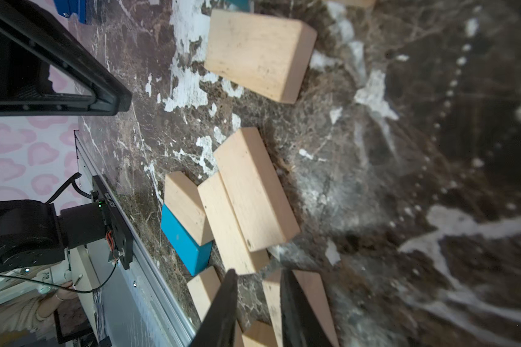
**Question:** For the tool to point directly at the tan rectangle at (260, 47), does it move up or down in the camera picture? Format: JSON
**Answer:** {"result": "up"}

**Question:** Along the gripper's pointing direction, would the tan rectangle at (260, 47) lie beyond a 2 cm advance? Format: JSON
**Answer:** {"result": true}

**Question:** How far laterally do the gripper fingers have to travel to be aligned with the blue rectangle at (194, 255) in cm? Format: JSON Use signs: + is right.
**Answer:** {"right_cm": -5.0}

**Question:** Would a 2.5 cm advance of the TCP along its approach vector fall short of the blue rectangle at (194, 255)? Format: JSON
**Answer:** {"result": true}

